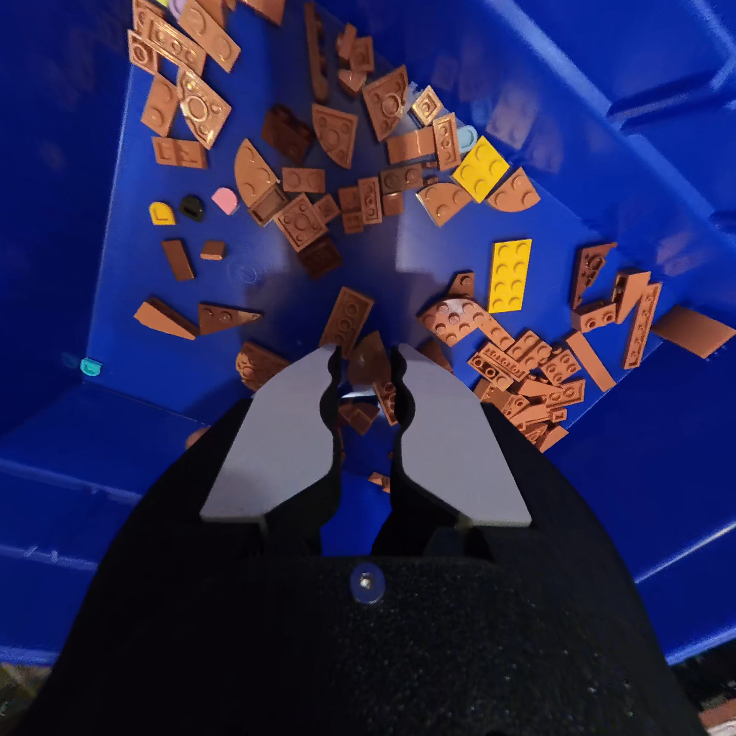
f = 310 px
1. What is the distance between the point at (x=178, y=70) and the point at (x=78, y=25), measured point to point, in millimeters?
27
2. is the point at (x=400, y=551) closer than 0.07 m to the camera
No.
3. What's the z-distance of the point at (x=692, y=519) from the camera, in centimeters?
13.5
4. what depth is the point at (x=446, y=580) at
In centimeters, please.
5.0
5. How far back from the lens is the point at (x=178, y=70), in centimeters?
10.4
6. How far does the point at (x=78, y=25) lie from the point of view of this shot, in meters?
0.083
